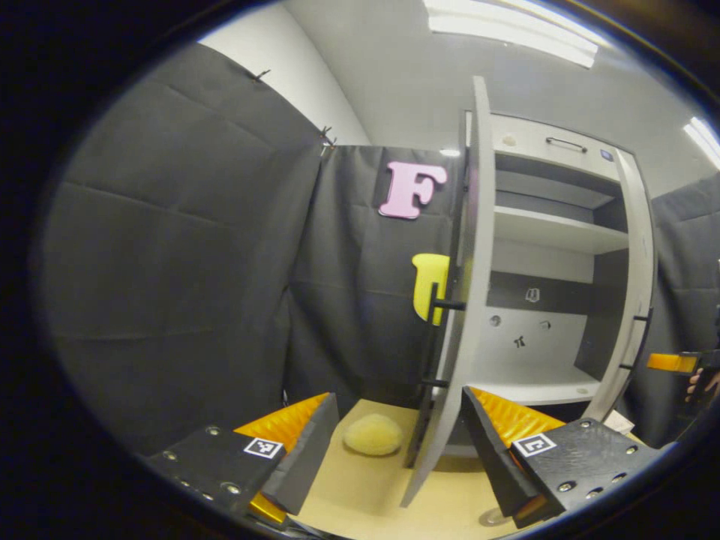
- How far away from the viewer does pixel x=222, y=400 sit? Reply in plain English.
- In this image, the depth of pixel x=222, y=400 is roughly 64.9 centimeters.
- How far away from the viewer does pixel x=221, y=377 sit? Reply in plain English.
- In this image, the depth of pixel x=221, y=377 is roughly 67.6 centimeters.
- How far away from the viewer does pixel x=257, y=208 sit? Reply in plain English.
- In this image, the depth of pixel x=257, y=208 is roughly 85.0 centimeters.
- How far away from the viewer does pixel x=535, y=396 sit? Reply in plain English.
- In this image, the depth of pixel x=535, y=396 is roughly 37.5 centimeters.
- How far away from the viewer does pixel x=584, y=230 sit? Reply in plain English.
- In this image, the depth of pixel x=584, y=230 is roughly 36.1 centimeters.
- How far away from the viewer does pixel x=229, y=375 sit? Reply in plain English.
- In this image, the depth of pixel x=229, y=375 is roughly 71.3 centimeters.
